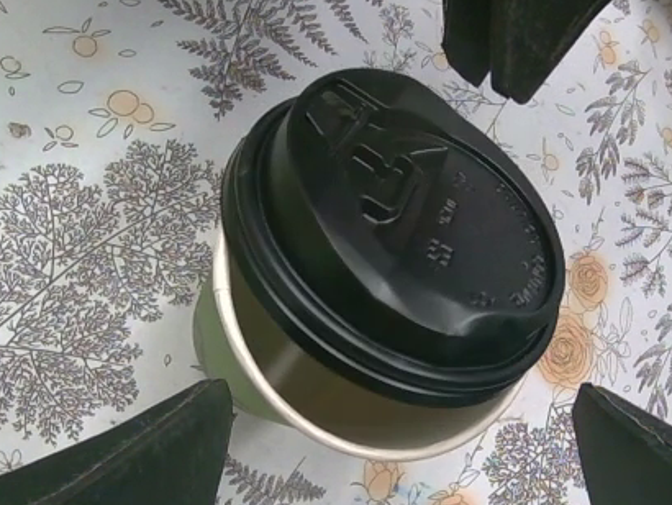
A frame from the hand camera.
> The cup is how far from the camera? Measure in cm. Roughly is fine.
Approximately 13 centimetres
